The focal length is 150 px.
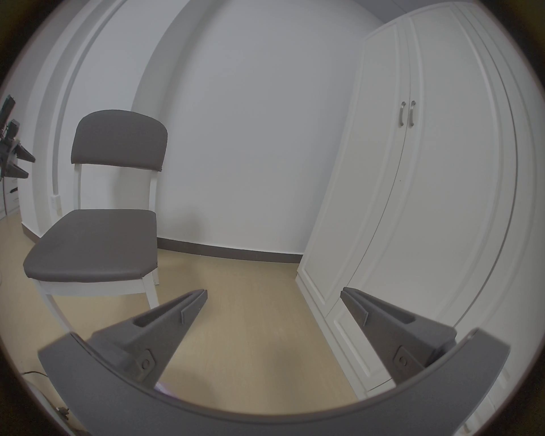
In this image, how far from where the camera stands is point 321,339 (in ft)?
1.946

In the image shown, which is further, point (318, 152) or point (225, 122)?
point (318, 152)

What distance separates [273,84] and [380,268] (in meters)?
1.096

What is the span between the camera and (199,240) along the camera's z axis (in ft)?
3.141

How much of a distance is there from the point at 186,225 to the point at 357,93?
4.293ft

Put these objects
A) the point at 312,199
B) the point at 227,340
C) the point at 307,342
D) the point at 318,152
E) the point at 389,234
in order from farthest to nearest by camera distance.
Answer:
the point at 312,199 → the point at 318,152 → the point at 307,342 → the point at 227,340 → the point at 389,234

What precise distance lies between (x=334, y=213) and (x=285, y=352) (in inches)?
27.62

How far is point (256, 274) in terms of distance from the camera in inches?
38.35

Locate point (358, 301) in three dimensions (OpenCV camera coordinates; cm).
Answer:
(5.0, 4.9, 7.1)

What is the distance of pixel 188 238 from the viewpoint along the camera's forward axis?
0.931 metres

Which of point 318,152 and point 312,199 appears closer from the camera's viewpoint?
point 318,152

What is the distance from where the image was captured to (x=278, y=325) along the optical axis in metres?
0.638

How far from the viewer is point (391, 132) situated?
424 millimetres

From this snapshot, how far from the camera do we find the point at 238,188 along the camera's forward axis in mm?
899

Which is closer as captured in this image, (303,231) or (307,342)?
(307,342)

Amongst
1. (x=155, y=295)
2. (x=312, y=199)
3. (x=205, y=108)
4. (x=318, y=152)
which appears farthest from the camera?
(x=312, y=199)

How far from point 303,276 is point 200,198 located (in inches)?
32.16

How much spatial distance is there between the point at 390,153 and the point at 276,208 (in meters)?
0.727

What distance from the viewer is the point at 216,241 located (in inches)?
38.93

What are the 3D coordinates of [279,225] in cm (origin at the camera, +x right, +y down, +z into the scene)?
(5.2, 5.6, 106.1)

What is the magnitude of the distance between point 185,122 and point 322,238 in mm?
1031

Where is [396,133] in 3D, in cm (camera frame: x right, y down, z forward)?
(46.9, -31.6, 40.1)

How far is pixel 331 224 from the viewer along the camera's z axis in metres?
0.739
